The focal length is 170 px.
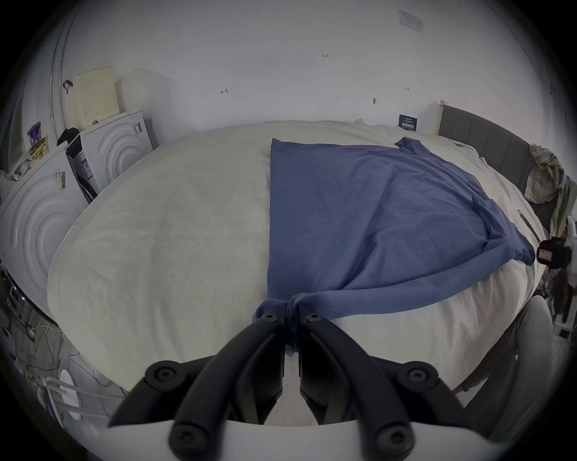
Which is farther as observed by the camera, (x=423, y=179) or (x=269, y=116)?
(x=269, y=116)

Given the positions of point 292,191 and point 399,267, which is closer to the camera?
point 399,267

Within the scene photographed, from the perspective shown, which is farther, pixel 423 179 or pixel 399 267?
pixel 423 179

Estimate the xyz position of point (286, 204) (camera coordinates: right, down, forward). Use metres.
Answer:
(-0.003, -0.037, 0.235)

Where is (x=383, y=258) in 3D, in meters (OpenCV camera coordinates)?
(0.102, 0.030, 0.165)

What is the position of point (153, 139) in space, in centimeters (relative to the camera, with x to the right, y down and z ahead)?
(-105.9, -71.8, 93.2)

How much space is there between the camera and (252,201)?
0.258m

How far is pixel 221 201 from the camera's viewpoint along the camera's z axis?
262mm

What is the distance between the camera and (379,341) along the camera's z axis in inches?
4.70

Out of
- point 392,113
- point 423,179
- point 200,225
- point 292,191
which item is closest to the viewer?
point 200,225

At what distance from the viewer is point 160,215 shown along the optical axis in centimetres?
24.9

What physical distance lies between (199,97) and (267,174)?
1060 mm

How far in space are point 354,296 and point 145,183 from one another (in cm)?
55.6

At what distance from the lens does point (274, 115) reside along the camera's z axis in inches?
36.75

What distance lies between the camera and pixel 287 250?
7.14 inches

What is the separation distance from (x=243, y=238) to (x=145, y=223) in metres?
0.204

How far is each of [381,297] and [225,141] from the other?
65.3cm

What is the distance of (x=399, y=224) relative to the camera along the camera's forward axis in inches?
7.86

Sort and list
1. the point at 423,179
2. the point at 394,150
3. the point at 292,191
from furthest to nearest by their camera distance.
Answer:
the point at 394,150 → the point at 423,179 → the point at 292,191

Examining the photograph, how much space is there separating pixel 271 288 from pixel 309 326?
81 mm

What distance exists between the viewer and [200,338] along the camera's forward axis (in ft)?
0.398

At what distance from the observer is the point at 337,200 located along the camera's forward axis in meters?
0.233

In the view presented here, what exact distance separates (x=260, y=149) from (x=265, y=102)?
735 millimetres
